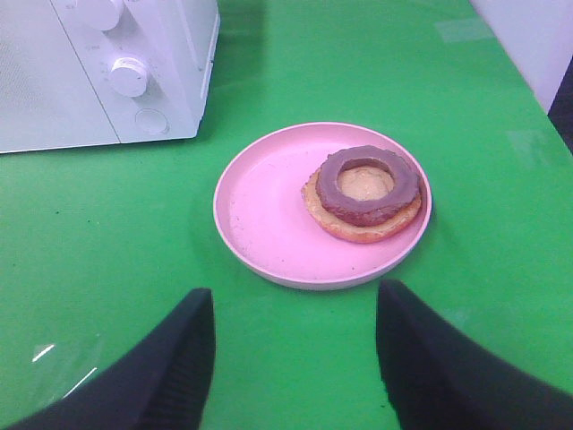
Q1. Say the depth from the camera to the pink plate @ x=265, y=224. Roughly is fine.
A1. About 45 centimetres.

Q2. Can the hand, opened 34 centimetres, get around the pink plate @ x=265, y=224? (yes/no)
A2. Yes.

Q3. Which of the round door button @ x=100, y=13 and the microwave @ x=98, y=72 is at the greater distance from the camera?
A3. The microwave.

